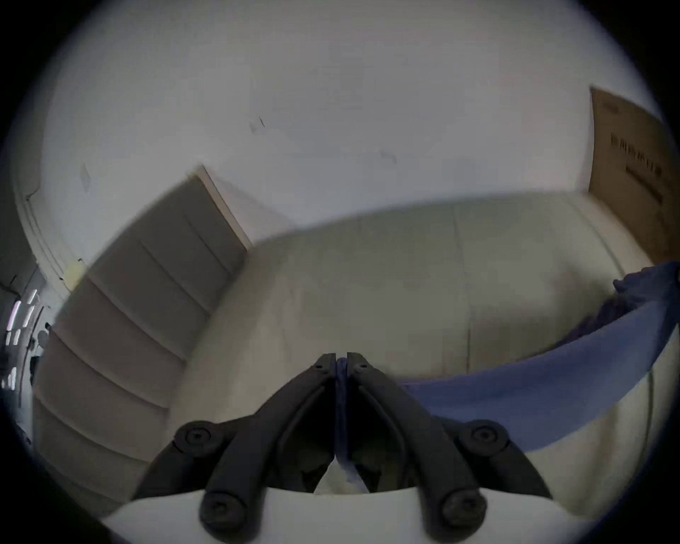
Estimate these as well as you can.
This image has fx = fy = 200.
Q: Is the spot at x=428, y=197 in front of the spot at x=296, y=135, as seen from the camera? (yes/no)
A: No.
Q: For this image, determine the depth of the spot at x=220, y=418. Answer in a sentence.
A: The z-distance from the camera to the spot at x=220, y=418 is 261 mm.
Q: Estimate the distance from the camera to the spot at x=231, y=390. Answer in a sentence.
A: The spot at x=231, y=390 lies at roughly 304 mm from the camera.
Q: is the spot at x=355, y=110 behind the spot at x=305, y=240 depth-wise
(yes/no)
A: No.
Q: Depth reading at the spot at x=322, y=239? Answer in a sentence.
A: Along the camera's viewing axis, the spot at x=322, y=239 is 569 mm out.
